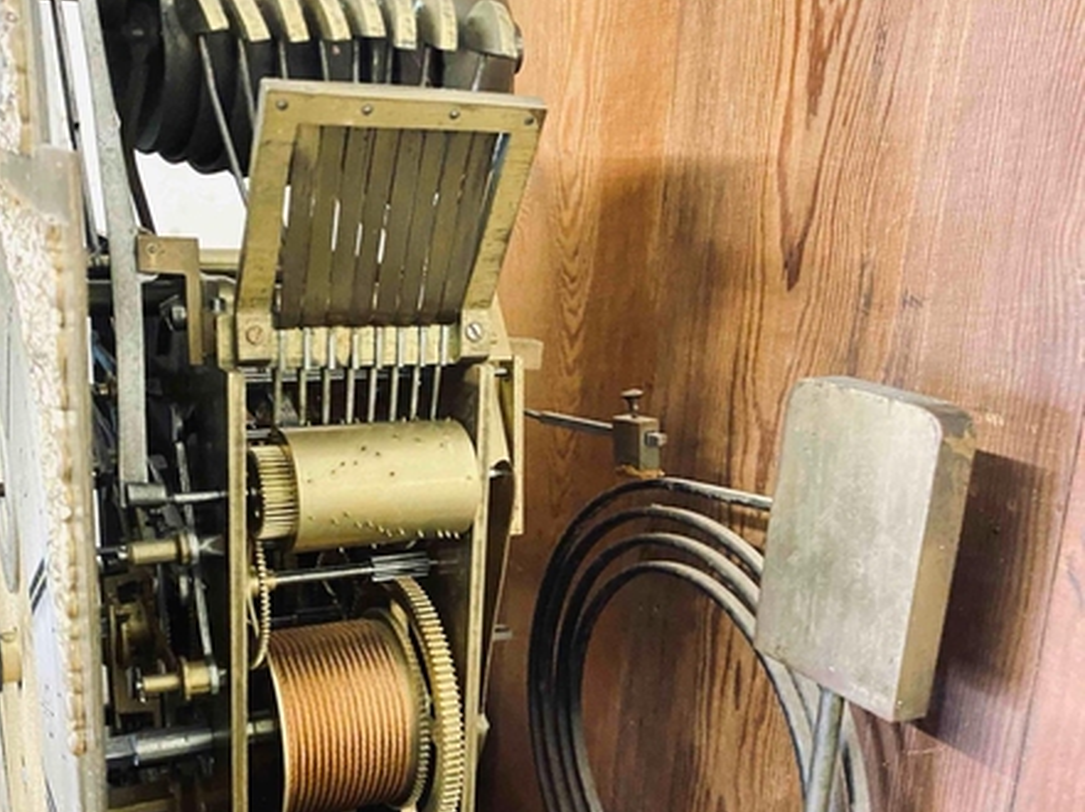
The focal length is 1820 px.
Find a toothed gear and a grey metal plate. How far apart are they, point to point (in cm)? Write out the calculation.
Toothed gear: pixel (441, 717), depth ≈ 56.3 cm
Grey metal plate: pixel (864, 540), depth ≈ 45.9 cm
Difference in the image plane ≈ 12.2 cm
Depth difference = 56.3 − 45.9 = 10.4 cm
Straight-line distance = √(difference in the image plane² + depth difference²) = √(12.2² + 10.4²) = 16.0 cm
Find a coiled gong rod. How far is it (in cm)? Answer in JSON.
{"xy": [574, 798], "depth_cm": 62.5}
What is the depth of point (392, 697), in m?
0.560
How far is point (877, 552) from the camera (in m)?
0.457
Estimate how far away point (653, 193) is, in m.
0.590
